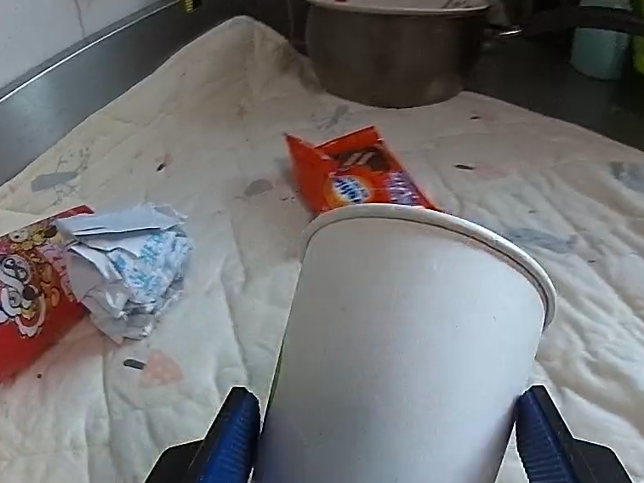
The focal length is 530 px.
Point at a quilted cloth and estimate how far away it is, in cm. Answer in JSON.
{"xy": [640, 309], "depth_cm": 28.8}
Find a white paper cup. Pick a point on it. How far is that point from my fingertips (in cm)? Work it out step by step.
Where the fingertips would meet: pixel (387, 399), depth ≈ 13.1 cm
White paper cup: pixel (401, 394), depth ≈ 10.3 cm
Ahead = object depth − fingertip depth = 10.3 − 13.1 = -2.8 cm
Right of the fingertips ≈ 0.3 cm
Down from the fingertips ≈ -0.8 cm
Total distance = √(ahead² + right² + down²) = √((-2.8)² + 0.3² + (-0.8)²) = 2.9 cm
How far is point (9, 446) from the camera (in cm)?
21.8
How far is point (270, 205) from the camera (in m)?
0.37
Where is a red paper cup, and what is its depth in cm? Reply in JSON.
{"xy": [2, 300], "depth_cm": 21.8}
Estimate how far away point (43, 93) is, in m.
0.33
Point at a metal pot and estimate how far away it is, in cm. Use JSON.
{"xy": [391, 45], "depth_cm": 43.1}
